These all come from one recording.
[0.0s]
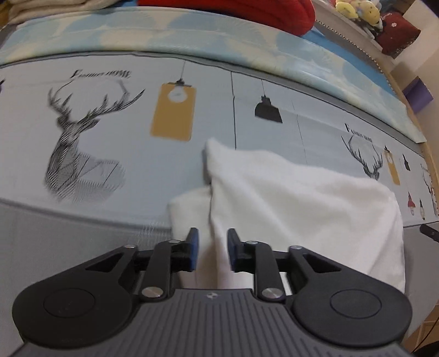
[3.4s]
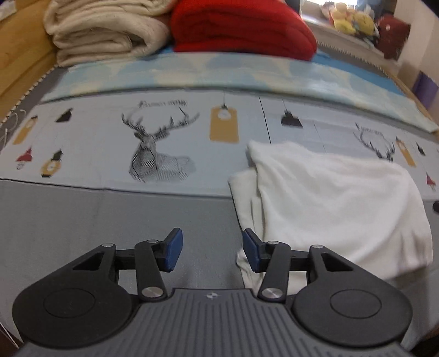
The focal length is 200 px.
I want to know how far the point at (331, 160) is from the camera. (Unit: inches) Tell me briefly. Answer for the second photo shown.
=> Around 15.2 inches.
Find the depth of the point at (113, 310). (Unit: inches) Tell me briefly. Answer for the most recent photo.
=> Maybe 1.9 inches.
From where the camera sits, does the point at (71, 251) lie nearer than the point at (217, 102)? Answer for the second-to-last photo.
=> Yep
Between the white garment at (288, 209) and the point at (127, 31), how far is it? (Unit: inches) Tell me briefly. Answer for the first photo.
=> approx 18.9 inches
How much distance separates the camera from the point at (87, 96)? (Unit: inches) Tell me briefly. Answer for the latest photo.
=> It's 19.1 inches away.
